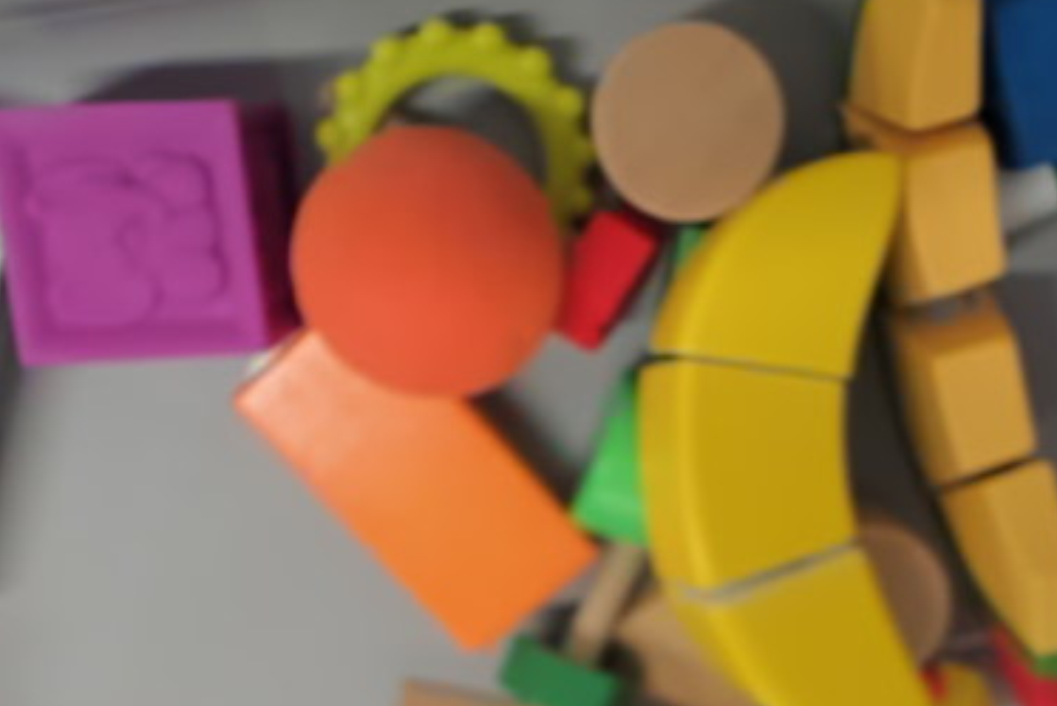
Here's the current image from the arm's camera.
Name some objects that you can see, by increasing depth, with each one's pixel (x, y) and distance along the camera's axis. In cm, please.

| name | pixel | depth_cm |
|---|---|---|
| orange ball | [426, 259] | 30.3 |
| yellow green gear ring | [437, 49] | 33.5 |
| orange rectangular block | [446, 506] | 36.5 |

